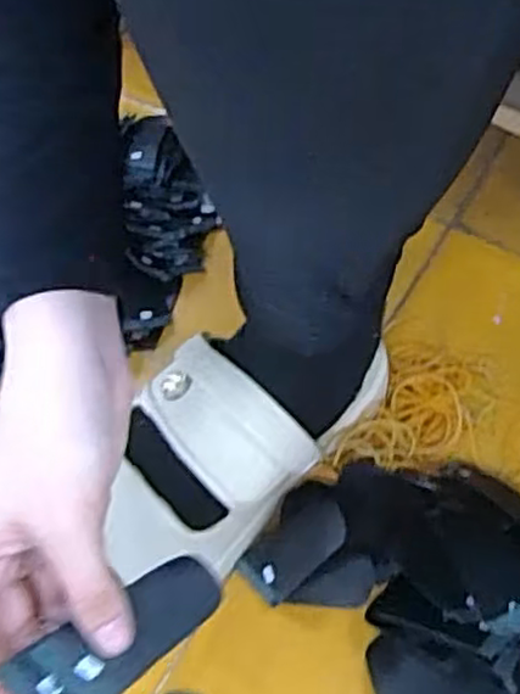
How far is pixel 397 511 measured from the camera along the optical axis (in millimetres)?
439

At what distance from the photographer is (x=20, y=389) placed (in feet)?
1.033

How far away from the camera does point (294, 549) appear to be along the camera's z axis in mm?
450

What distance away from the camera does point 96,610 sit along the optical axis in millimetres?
313

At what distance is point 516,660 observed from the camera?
382 mm

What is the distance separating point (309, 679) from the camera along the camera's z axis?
1.400 ft

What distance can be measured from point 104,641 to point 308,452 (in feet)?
0.495

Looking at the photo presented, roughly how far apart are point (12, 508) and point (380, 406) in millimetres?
260

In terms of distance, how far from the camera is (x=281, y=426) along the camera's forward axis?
410 mm

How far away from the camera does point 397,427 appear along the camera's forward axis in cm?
48.4

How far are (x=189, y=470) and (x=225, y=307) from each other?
18.6 cm

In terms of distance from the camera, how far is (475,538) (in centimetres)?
41.0

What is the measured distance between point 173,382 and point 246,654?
0.490 ft

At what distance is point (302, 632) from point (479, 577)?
0.353ft

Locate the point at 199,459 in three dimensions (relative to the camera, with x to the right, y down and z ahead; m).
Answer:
(-0.030, 0.057, 0.412)

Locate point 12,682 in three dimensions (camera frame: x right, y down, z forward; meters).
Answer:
(-0.091, 0.125, 0.310)

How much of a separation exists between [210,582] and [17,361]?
119 millimetres

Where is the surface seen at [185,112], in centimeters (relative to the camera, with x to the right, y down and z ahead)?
(-2.6, -8.5, 29.4)
